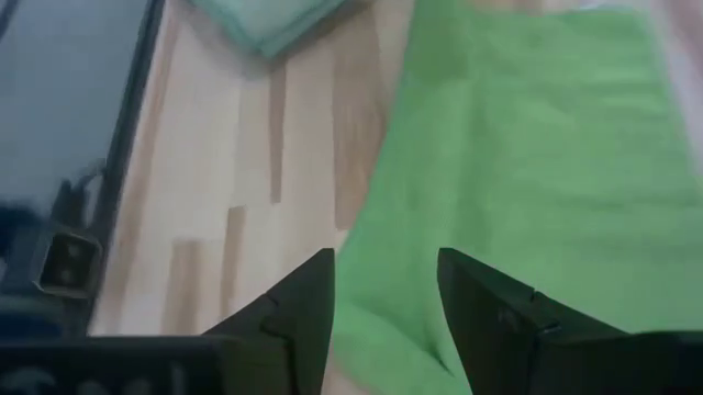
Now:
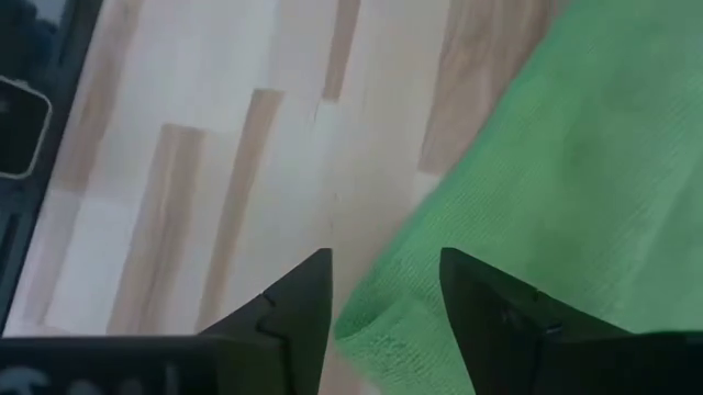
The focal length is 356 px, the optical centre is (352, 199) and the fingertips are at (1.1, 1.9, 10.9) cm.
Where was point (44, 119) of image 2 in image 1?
[96, 254]
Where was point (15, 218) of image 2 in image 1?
[74, 325]
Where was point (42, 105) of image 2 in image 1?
[94, 247]
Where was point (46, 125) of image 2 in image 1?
[99, 258]
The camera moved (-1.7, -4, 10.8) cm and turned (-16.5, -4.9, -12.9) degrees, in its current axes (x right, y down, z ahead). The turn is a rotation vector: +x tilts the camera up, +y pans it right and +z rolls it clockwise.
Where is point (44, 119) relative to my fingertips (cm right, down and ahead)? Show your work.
In image 1: (96, 254)
Lens distortion: small
Without the rotation = (96, 254) rotated by (16.5, 4.9, 12.9) degrees = (141, 98)
Shift in x = 141 - 44 = 97 px
Pixels from centre = 141 - 352 = -211 px
Depth = (focal length × move right - pixels from centre × move ahead) / shift = (356 × (-1.7) - (-211) × 10.8) / 97 = (-605.2 - (-2278.8)) / 97 = 1673.6 / 97 = 17.3 cm
Right of the camera ≈ -15.1 cm
Down from the camera ≈ -4.0 cm
Offset = (right, down, depth) - fingertips = (-15.1, -4.0, 17.3) - (1.1, 1.9, 10.9) = (-16.2, -5.9, 6.4) cm
Between the fingers? no
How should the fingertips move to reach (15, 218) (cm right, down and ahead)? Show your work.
In image 1: (74, 325)
Lens distortion: small
Without the rotation = (74, 325) rotated by (16.5, 4.9, 12.9) degrees = (120, 159)
Shift in x = 120 - 15 = 105 px
Pixels from centre = 120 - 352 = -232 px
Depth = (focal length × move right - pixels from centre × move ahead) / shift = (356 × (-1.7) - (-232) × 10.8) / 105 = (-605.2 - (-2505.6)) / 105 = 1900.4 / 105 = 18.1 cm
Right of the camera ≈ -17.3 cm
Down from the camera ≈ 1.0 cm
Offset = (right, down, depth) - fingertips = (-17.3, 1.0, 18.1) - (1.1, 1.9, 10.9) = (-18.4, -0.9, 7.2) cm
Between the fingers? no
